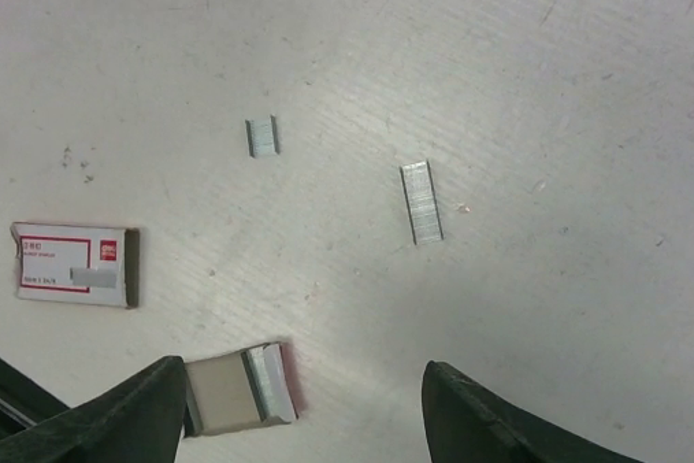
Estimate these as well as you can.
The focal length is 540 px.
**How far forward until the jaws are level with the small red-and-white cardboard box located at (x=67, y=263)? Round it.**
About 11 centimeters along the axis.

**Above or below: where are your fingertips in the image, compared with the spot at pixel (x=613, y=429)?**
In the image, the fingertips are above the spot at pixel (x=613, y=429).

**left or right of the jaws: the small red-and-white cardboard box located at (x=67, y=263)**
Left, as far as I can tell.

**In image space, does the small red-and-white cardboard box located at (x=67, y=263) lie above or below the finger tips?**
In the frame, the small red-and-white cardboard box located at (x=67, y=263) is above the finger tips.

